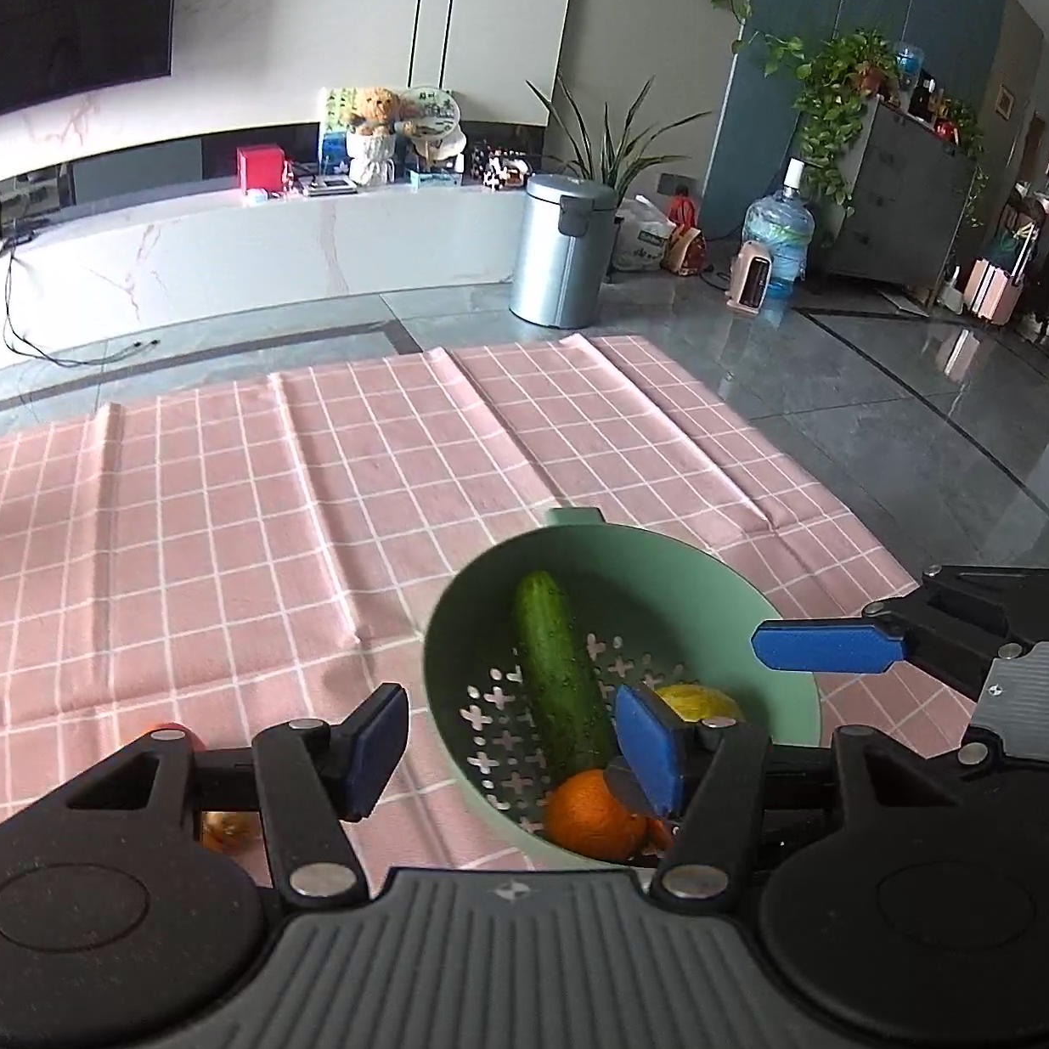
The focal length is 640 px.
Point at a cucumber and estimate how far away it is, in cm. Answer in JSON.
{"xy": [572, 719], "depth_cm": 29.8}
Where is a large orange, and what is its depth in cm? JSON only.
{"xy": [585, 819], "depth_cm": 24.1}
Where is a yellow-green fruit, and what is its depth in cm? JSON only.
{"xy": [694, 696], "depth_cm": 29.9}
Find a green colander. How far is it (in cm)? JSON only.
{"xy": [661, 612], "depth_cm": 37.1}
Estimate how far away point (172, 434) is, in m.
0.493
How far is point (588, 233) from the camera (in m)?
1.484
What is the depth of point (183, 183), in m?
1.450
